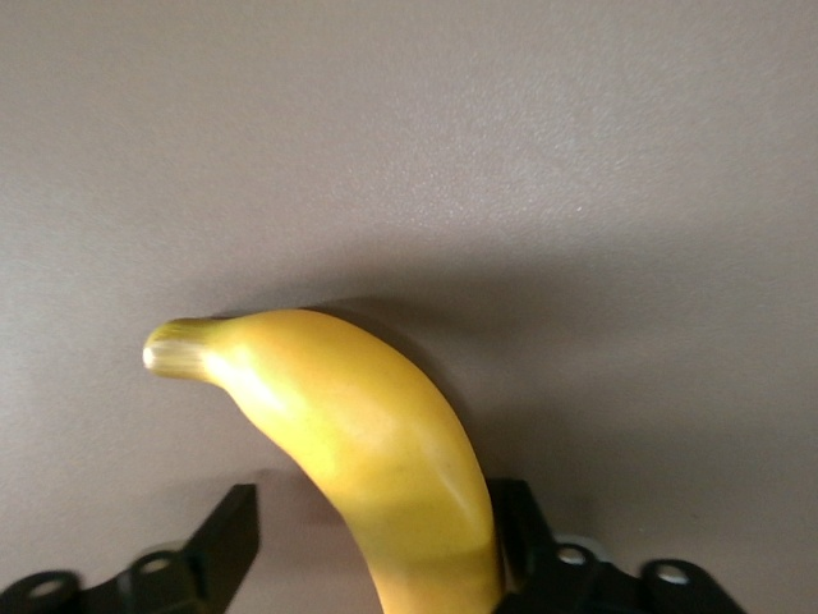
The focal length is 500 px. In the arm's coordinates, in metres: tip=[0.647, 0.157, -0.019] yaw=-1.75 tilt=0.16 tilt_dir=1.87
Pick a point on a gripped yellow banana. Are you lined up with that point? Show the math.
Gripped yellow banana: pixel (359, 416)
Where the gripper would land: (381, 499)
Offset right in the image ~ 0.003 m
Offset up in the image ~ 0.044 m
Image right, in the arm's axes = (cos(yaw), sin(yaw)) = (cos(-1.75), sin(-1.75)) = (-0.178, -0.984)
Image up, in the arm's axes = (-sin(yaw), cos(yaw)) = (0.984, -0.178)
Move = offset right * image right + offset up * image up = 0.003 * (-0.178, -0.984) + 0.044 * (0.984, -0.178) = (0.043, -0.011) m
Goal = tip + move = (0.647, 0.157) + (0.043, -0.011) = (0.690, 0.146) m
Length of the move = sqrt(0.043**2 + (-0.011)**2) = 0.044 m
Lined up (within 0.02 m)? 0.044 >= 0.02, so no
